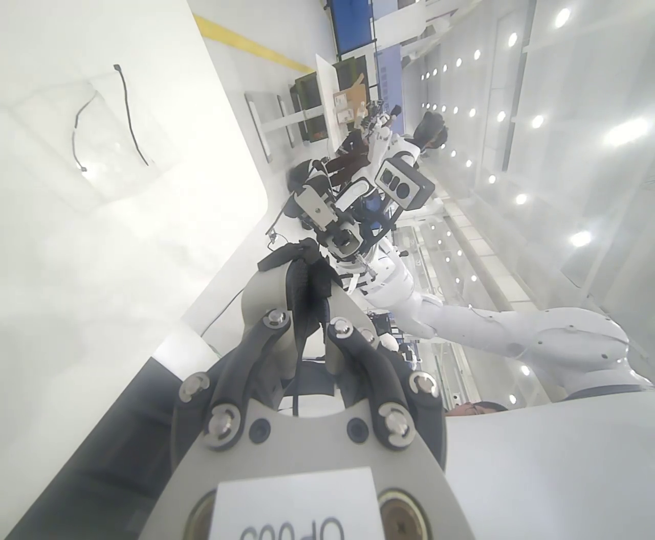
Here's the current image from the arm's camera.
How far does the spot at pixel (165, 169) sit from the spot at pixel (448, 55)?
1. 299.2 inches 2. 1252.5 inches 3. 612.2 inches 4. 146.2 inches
1

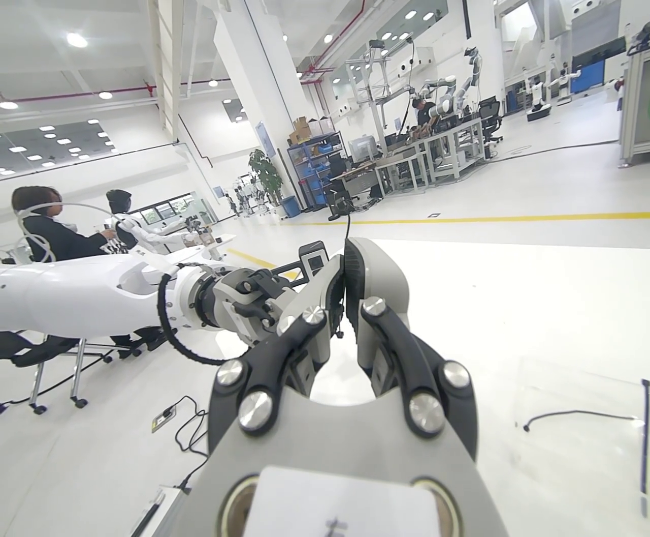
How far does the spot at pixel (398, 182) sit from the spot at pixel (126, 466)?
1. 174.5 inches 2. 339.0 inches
1

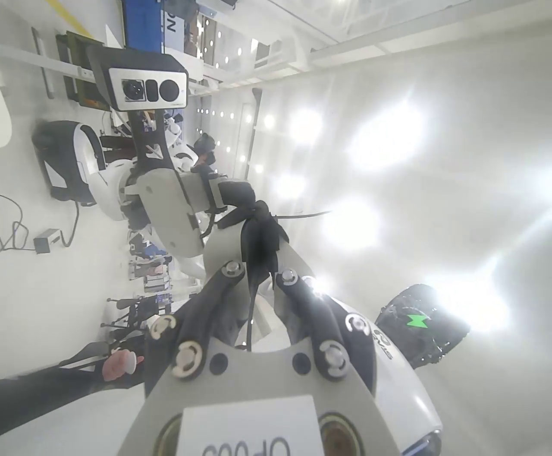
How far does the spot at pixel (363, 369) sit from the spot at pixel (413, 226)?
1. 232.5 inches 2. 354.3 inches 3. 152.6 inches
3

